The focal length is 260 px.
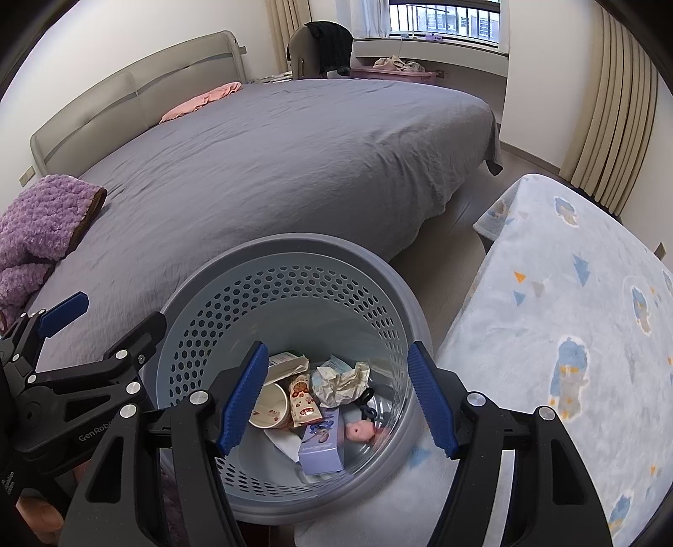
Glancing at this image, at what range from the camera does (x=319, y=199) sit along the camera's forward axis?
0.360 meters

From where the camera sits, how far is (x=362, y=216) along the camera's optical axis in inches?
17.12

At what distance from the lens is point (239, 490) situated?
145 millimetres

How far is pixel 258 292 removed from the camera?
31.1 cm

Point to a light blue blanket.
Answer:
(568, 337)

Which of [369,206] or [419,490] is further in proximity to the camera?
[369,206]

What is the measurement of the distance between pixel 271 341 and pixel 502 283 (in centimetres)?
31.4

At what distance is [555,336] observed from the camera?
182 mm

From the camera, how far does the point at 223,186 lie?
0.343m

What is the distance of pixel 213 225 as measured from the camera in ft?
0.979

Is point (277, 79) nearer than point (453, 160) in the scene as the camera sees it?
No

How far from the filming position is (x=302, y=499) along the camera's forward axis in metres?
0.121

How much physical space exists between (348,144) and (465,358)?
0.380 meters

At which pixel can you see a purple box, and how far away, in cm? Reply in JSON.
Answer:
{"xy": [322, 446], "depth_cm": 24.0}

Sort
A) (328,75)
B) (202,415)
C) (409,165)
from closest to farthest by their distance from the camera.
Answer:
(202,415), (409,165), (328,75)

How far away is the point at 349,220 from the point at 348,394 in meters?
0.274

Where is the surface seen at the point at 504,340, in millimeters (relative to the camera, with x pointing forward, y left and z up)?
(190, -145, -46)

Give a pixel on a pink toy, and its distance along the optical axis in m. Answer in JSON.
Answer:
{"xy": [358, 431], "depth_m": 0.324}

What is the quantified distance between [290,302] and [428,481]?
26.2 cm

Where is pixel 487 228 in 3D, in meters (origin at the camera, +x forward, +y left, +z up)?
(0.499, -0.332, 0.132)
